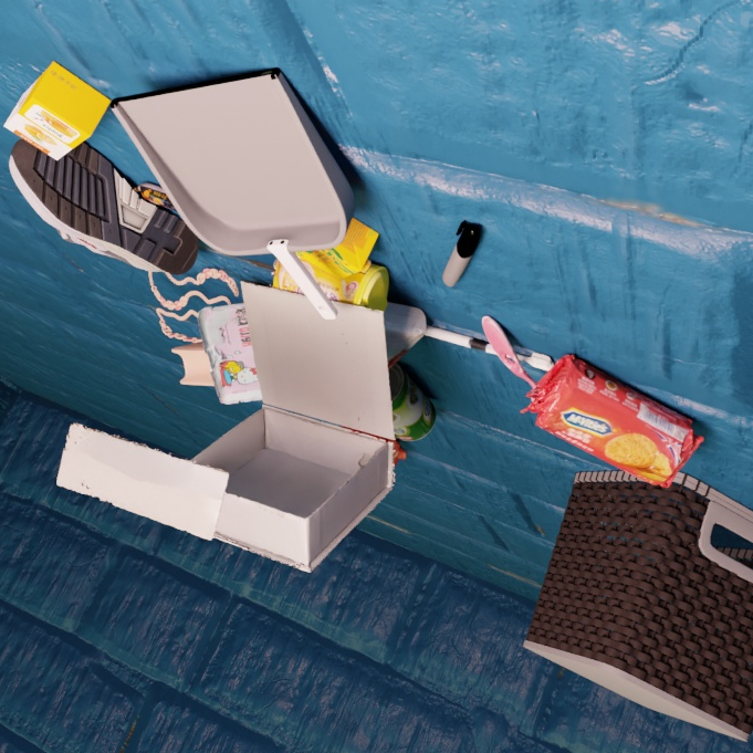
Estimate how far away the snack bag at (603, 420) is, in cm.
100.2
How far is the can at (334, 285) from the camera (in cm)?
100.6
